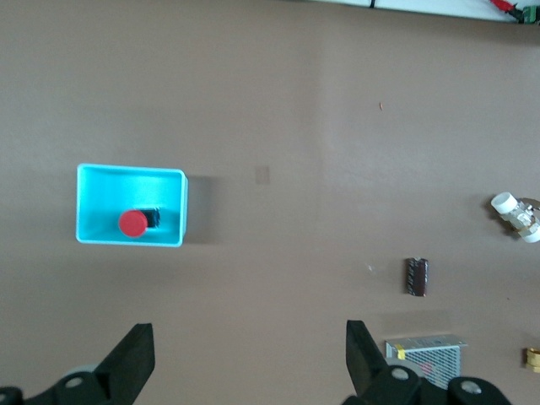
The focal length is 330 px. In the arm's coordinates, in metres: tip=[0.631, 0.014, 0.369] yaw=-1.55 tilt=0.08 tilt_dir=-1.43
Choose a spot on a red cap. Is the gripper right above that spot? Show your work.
Red cap: pixel (133, 223)
Spot straight below the gripper: (249, 226)
Gap right in the image ≈ -0.159 m
Gap up in the image ≈ 0.020 m
Image right, in the arm's axes = (cos(yaw), sin(yaw)) = (cos(-1.55), sin(-1.55)) = (0.021, -1.000)
Image up, in the arm's axes = (-sin(yaw), cos(yaw)) = (1.000, 0.021)
Move = gap right × image right + gap up × image up = -0.159 × (0.021, -1.000) + 0.020 × (1.000, 0.021) = (0.017, 0.159) m
New position = tip + move = (0.631, 0.014) + (0.017, 0.159) = (0.648, 0.173) m
Length of the move = √(0.017² + 0.159²) = 0.160 m
Lined up (within 0.02 m)? 0.160 ≥ 0.02, so no
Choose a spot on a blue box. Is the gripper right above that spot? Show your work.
Blue box: pixel (110, 190)
Spot straight below the gripper: (249, 226)
Gap right in the image ≈ -0.221 m
Gap up in the image ≈ 0.066 m
Image right, in the arm's axes = (cos(yaw), sin(yaw)) = (cos(-1.55), sin(-1.55)) = (0.021, -1.000)
Image up, in the arm's axes = (-sin(yaw), cos(yaw)) = (1.000, 0.021)
Move = gap right × image right + gap up × image up = -0.221 × (0.021, -1.000) + 0.066 × (1.000, 0.021) = (0.061, 0.222) m
New position = tip + move = (0.631, 0.014) + (0.061, 0.222) = (0.692, 0.236) m
Length of the move = √(0.061² + 0.222²) = 0.230 m
Lined up (within 0.02 m)? 0.230 ≥ 0.02, so no
